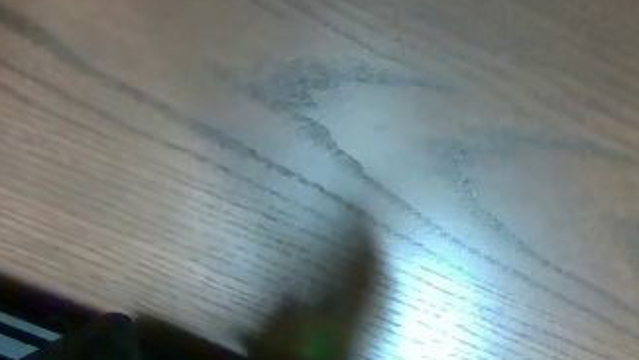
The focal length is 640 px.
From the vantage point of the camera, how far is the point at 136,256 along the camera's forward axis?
1.272 feet

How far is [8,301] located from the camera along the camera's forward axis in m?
0.410

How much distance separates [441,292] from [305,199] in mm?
90

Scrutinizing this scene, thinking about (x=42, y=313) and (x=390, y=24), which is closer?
(x=390, y=24)

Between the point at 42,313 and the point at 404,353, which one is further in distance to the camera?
the point at 42,313

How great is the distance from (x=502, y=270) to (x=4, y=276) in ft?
0.935

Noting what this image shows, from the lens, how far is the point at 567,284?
1.098ft

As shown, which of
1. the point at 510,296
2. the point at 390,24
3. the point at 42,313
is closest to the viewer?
the point at 390,24

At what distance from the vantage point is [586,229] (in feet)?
1.060

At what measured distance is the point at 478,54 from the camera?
31.0 cm

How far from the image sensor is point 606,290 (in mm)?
331

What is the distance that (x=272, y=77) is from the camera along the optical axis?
33.9cm

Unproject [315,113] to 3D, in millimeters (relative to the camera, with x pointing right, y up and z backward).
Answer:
(-1, 35, -339)

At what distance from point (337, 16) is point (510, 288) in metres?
0.172

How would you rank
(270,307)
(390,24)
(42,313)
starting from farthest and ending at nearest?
(42,313) → (270,307) → (390,24)

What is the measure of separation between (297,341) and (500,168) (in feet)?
0.504

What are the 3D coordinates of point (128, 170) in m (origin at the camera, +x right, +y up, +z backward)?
(-0.101, 0.006, -0.373)

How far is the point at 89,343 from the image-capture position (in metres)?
0.095

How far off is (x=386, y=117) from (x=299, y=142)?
0.048 metres

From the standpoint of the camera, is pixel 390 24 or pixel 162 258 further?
pixel 162 258

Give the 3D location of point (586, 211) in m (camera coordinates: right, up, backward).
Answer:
(0.141, -0.017, -0.320)

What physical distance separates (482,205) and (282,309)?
0.129 m

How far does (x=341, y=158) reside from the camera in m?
0.343
